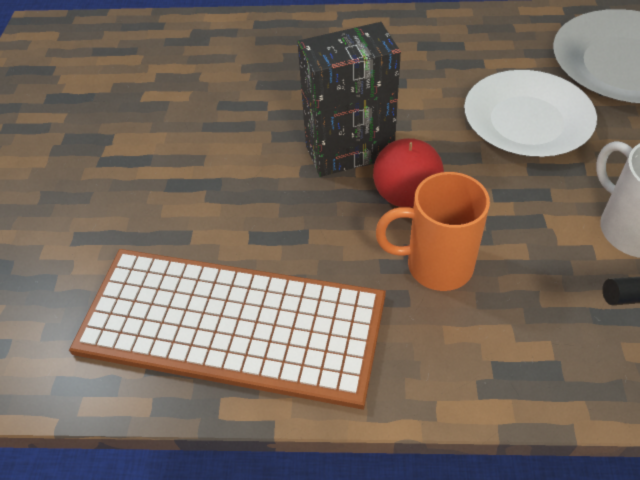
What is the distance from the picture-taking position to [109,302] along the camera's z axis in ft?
2.281

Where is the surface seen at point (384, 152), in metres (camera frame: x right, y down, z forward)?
(0.072, -0.098, 0.747)

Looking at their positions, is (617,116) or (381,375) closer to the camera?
(381,375)

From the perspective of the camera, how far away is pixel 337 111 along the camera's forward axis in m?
0.741

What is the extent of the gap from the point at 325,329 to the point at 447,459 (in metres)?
0.745

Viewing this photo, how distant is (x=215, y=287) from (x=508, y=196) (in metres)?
0.357

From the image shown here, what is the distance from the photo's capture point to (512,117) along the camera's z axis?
0.860 metres

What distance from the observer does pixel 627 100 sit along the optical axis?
33.36 inches

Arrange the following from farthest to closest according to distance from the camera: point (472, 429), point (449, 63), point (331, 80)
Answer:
1. point (449, 63)
2. point (331, 80)
3. point (472, 429)

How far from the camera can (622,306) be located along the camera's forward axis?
685 mm

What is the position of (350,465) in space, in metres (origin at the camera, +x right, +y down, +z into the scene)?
(0.059, 0.436, 1.285)

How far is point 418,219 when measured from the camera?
646 millimetres

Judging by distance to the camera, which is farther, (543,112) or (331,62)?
(543,112)

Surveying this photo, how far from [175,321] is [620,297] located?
416 mm

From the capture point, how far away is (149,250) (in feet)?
2.483

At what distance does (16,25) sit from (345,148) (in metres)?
0.610

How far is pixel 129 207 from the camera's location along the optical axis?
0.798 meters
